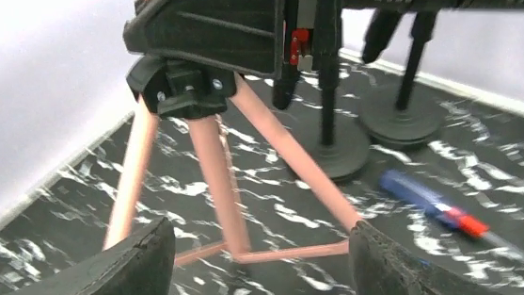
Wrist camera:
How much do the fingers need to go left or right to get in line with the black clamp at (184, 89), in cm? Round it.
4cm left to line up with the black clamp at (184, 89).
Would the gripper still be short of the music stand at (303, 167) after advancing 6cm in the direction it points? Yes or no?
yes
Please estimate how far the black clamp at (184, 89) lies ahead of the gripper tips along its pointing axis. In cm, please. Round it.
9cm more.
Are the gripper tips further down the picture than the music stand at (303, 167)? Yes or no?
Yes.
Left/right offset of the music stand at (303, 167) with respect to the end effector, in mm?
Maybe 24mm right.
